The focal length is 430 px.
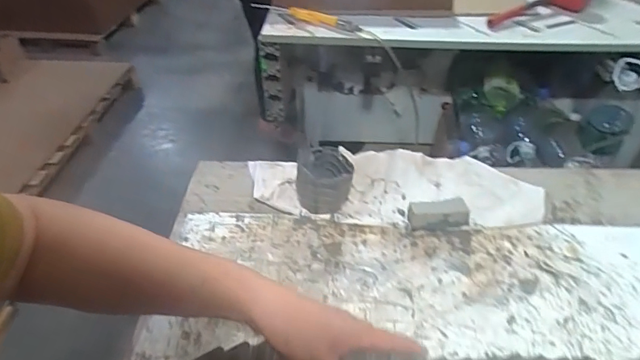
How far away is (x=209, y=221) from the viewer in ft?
1.828

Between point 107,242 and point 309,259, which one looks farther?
point 309,259

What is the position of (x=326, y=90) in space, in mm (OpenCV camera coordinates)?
(24, -331, 1593)

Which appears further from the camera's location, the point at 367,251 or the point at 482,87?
the point at 482,87

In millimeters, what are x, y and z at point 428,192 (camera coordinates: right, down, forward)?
(151, 18, 599)

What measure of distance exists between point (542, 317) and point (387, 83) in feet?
3.931

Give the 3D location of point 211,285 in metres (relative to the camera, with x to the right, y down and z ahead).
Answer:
(-0.087, 0.085, 0.349)

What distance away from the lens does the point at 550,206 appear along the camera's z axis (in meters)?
0.570

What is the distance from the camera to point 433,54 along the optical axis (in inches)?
55.25

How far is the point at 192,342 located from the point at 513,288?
347mm

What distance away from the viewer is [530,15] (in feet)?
3.642

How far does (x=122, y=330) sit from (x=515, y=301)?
5.143ft

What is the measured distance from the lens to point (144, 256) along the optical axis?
35.0cm

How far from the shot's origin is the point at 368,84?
157.6 centimetres

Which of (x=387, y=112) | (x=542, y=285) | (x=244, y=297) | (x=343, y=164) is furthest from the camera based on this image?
(x=387, y=112)

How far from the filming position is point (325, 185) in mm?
516

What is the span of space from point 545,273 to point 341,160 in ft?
0.893

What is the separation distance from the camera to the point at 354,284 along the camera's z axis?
48.4cm

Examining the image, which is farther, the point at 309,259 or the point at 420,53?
the point at 420,53

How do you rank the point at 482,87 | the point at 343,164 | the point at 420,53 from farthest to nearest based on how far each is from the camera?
the point at 420,53 > the point at 482,87 > the point at 343,164

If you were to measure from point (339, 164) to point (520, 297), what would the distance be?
0.259 meters

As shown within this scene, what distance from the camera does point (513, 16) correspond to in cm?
110.1

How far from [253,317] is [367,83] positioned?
1.332 m
